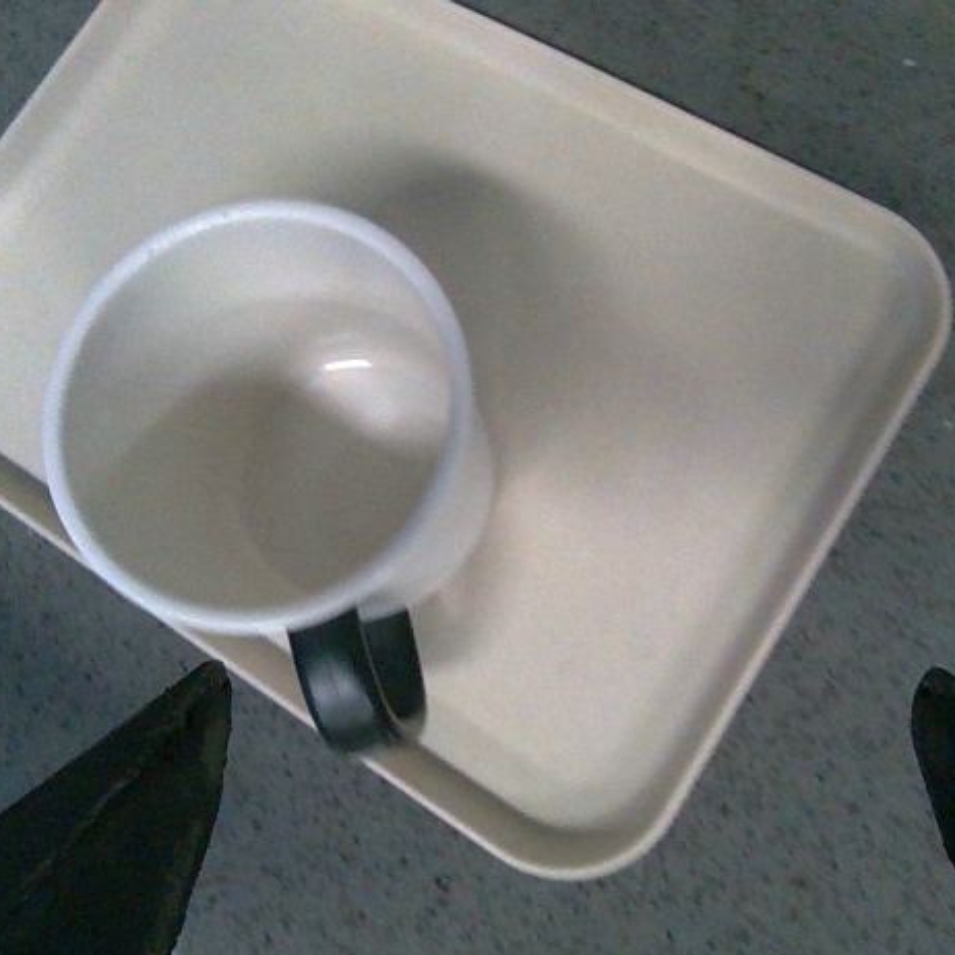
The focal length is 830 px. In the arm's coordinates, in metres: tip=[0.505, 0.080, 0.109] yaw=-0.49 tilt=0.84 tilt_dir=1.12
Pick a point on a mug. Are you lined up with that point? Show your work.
Mug: pixel (267, 453)
Going straight down, the gripper lands at: (552, 735)
Offset right in the picture ≈ -0.089 m
Offset up in the picture ≈ 0.083 m
Picture right, in the arm's axes = (cos(yaw), sin(yaw)) = (cos(-0.49), sin(-0.49)) = (0.882, -0.471)
Picture up, in the arm's axes = (-sin(yaw), cos(yaw)) = (0.471, 0.882)
Move = offset right * picture right + offset up * picture up = -0.089 * (0.882, -0.471) + 0.083 * (0.471, 0.882) = (-0.039, 0.115) m
New position = tip + move = (0.505, 0.080) + (-0.039, 0.115) = (0.466, 0.195) m
Distance to move = sqrt((-0.039)^2 + 0.115^2) = 0.121 m
Lined up (within 0.02 m)? 0.121 >= 0.02, so no
